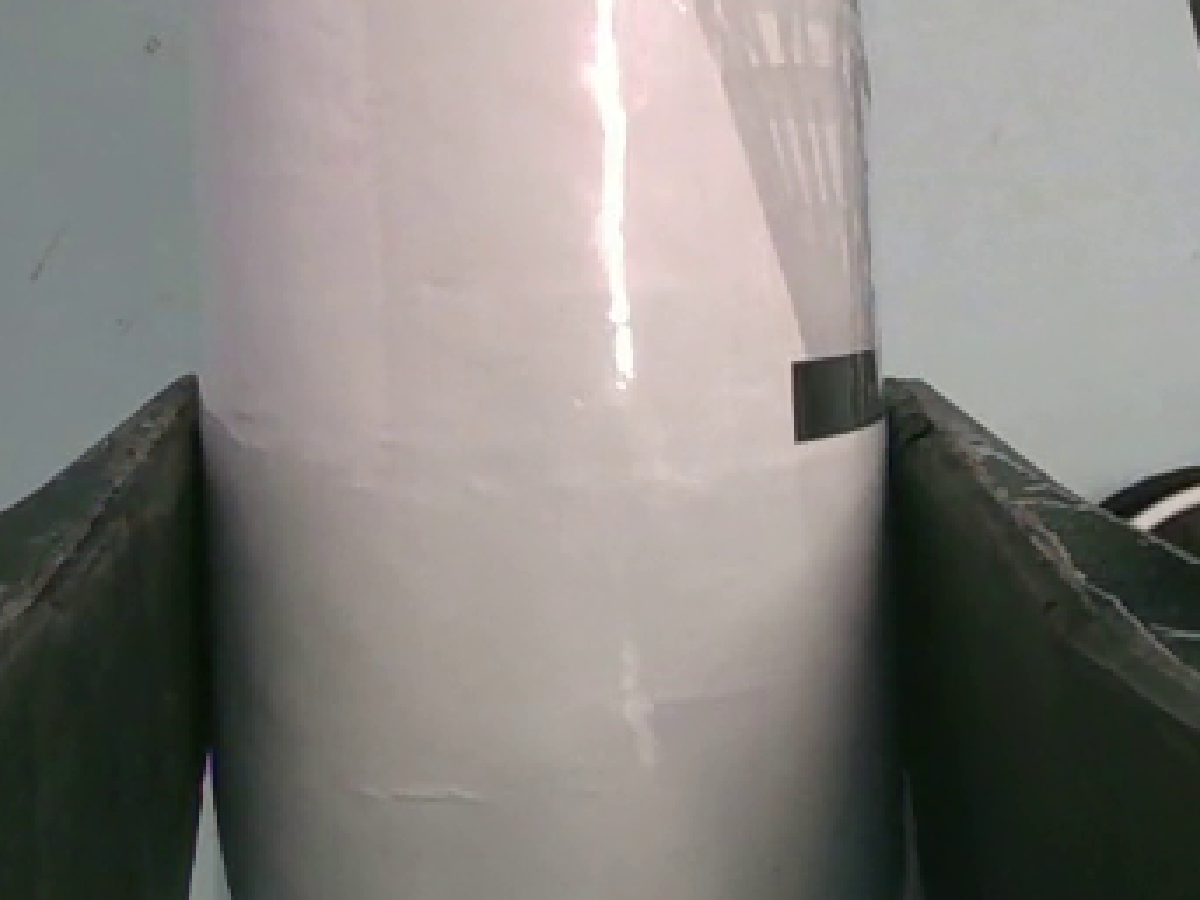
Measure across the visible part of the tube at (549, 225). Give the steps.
Real size ≈ 5.2 cm
Edge pixels: (212, 238), (862, 214)
Apparent size = sqrt((862 - 212)^2 + (238 - 214)^2) = 650 px
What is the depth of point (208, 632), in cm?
12.4
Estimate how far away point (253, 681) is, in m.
0.117
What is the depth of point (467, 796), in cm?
10.7
